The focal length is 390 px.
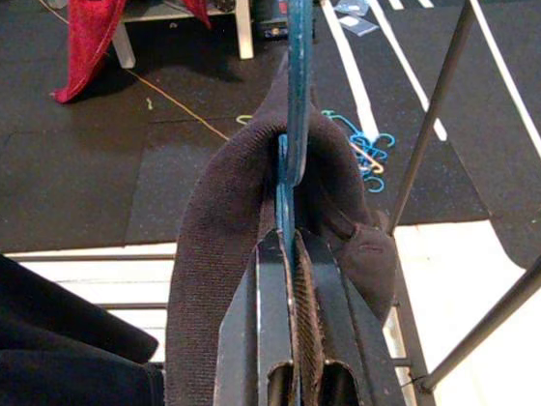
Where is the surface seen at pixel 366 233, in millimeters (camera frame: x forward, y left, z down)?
(131, -31, 10)

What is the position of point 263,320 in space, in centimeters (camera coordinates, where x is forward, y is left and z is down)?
(7.4, 0.1, 2.2)

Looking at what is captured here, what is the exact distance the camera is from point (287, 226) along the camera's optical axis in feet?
0.33

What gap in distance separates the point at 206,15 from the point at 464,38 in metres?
0.82

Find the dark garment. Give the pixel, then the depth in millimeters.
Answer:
(228, 242), 121 millimeters

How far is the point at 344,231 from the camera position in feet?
0.44

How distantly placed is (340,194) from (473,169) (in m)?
1.16

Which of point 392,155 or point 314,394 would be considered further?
point 392,155

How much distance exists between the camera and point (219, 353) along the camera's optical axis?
7.2 centimetres

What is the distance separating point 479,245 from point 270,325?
1.08 metres

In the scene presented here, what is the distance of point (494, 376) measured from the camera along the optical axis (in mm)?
848

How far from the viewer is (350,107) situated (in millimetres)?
1301

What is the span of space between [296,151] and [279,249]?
0.073 feet

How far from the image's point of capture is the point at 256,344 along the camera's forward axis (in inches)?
2.78

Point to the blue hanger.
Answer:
(295, 75)

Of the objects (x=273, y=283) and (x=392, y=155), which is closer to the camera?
(x=273, y=283)

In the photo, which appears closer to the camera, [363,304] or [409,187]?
[363,304]

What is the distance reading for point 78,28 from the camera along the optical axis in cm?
116.8

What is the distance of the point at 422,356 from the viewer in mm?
750
